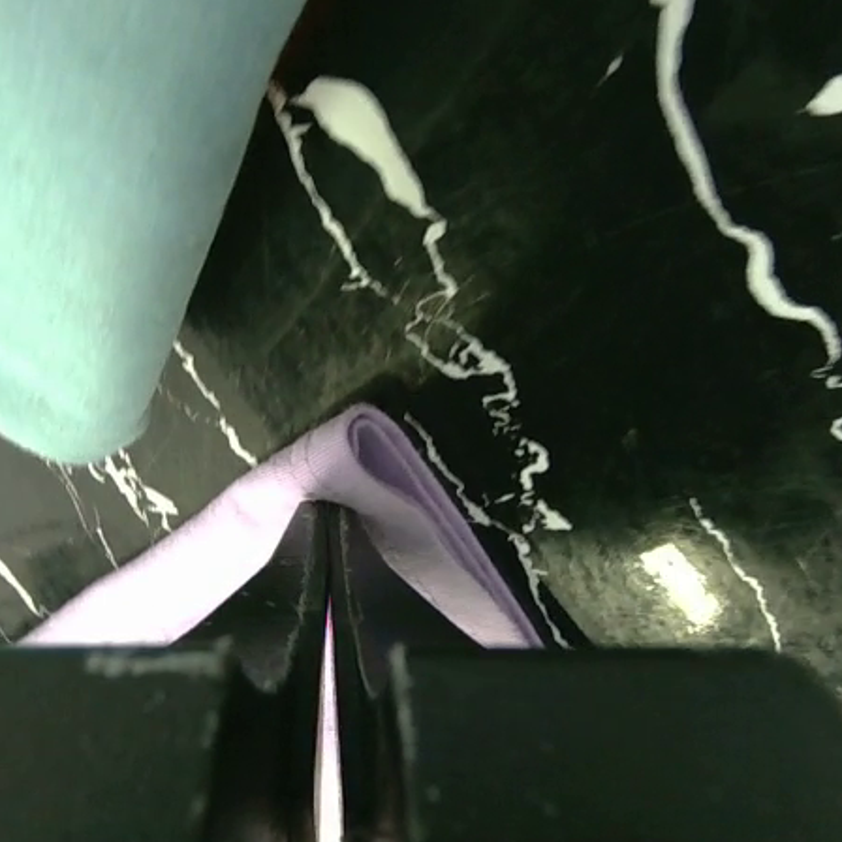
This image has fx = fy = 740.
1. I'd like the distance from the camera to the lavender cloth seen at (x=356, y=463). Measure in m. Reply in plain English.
Roughly 0.134 m from the viewpoint.
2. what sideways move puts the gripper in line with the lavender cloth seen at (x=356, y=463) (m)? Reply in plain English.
Just about 0.005 m right.
